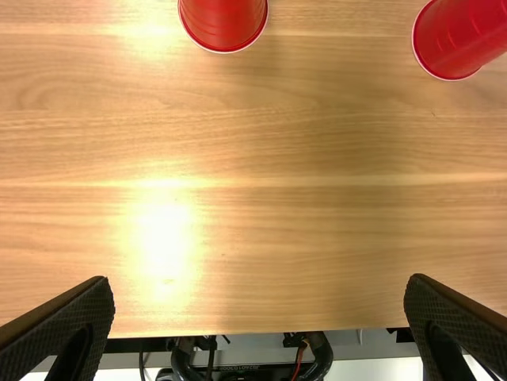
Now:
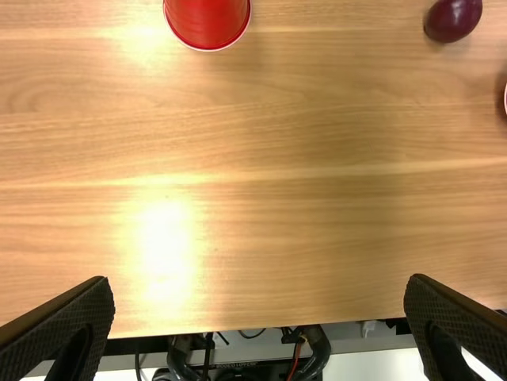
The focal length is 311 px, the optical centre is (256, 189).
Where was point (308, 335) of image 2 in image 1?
[310, 340]
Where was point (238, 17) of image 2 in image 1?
[255, 19]
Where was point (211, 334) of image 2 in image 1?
[215, 336]
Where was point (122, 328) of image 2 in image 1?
[124, 328]
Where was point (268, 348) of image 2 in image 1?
[270, 351]
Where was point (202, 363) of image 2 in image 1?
[205, 365]
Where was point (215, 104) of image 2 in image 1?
[227, 108]
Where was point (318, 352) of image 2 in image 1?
[320, 357]
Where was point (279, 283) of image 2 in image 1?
[284, 290]
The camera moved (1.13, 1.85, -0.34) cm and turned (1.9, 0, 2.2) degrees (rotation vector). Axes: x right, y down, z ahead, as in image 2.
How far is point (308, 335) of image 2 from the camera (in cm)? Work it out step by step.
Match in image 1: (310, 340)
Lens distortion: small
Corrected for the turn = (310, 340) rotated by (-1.9, 0, -2.2) degrees = (317, 351)
Parallax in y = 351 - 335 = 16 px
Pixels from centre = 351 - 189 = 162 px
Depth = (focal length * move down - pixels from centre * move ahead) / parallax = (311 * 1.85 - 162 * (-0.34)) / 16 = (575.35 - (-55.08)) / 16 = 630.43 / 16 = 39.4 cm
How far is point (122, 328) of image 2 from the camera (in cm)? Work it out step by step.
Match in image 1: (124, 328)
Lens distortion: small
Corrected for the turn = (124, 328) rotated by (-1.9, 0, -2.2) degrees = (128, 346)
Parallax in y = 346 - 328 = 18 px
Pixels from centre = 346 - 189 = 157 px
Depth = (focal length * move down - pixels from centre * move ahead) / parallax = (311 * 1.85 - 157 * (-0.34)) / 18 = (575.35 - (-53.38)) / 18 = 628.73 / 18 = 34.9 cm
